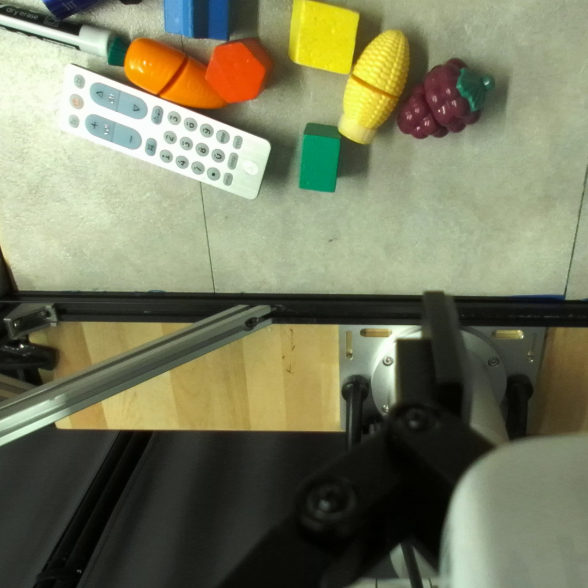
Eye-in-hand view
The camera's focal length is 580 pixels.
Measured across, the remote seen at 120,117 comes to 47 mm.
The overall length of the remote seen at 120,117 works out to 149 mm.
